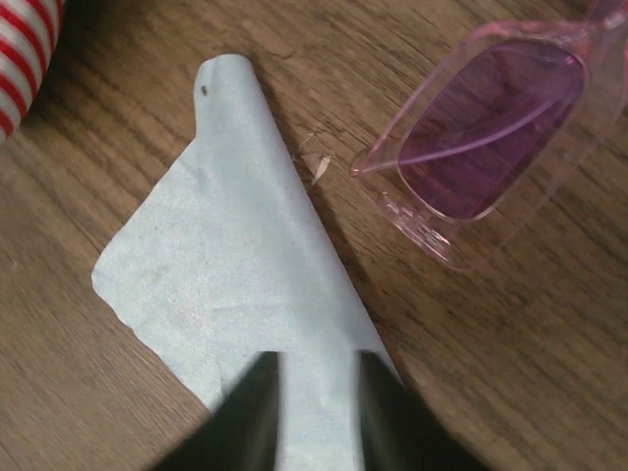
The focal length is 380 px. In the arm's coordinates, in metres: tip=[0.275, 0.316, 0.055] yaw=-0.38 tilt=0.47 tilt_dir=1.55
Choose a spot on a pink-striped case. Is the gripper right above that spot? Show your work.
Pink-striped case: at (29, 22)
Going straight down, the gripper lands at: (338, 333)
Error right in the picture ~ -0.084 m
Error up in the picture ~ 0.095 m
Picture right, in the arm's axes = (cos(yaw), sin(yaw)) = (cos(-0.38), sin(-0.38)) = (0.929, -0.371)
Picture up, in the arm's axes = (-sin(yaw), cos(yaw)) = (0.371, 0.929)
Move = error right * picture right + error up * picture up = -0.084 * (0.929, -0.371) + 0.095 * (0.371, 0.929) = (-0.043, 0.119) m
New position = tip + move = (0.275, 0.316) + (-0.043, 0.119) = (0.232, 0.435) m
Length of the move = sqrt((-0.043)**2 + 0.119**2) = 0.127 m
Lined up (within 0.02 m)? 0.127 >= 0.02, so no
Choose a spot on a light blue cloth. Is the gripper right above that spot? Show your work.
Light blue cloth: at (223, 270)
Going straight down, the gripper lands at: (338, 333)
Error right in the picture ~ -0.043 m
Error up in the picture ~ 0.022 m
Picture right, in the arm's axes = (cos(yaw), sin(yaw)) = (cos(-0.38), sin(-0.38)) = (0.929, -0.371)
Picture up, in the arm's axes = (-sin(yaw), cos(yaw)) = (0.371, 0.929)
Move = error right * picture right + error up * picture up = -0.043 * (0.929, -0.371) + 0.022 * (0.371, 0.929) = (-0.032, 0.036) m
New position = tip + move = (0.275, 0.316) + (-0.032, 0.036) = (0.243, 0.352) m
Length of the move = sqrt((-0.032)**2 + 0.036**2) = 0.048 m
Lined up (within 0.02 m)? 0.048 >= 0.02, so no
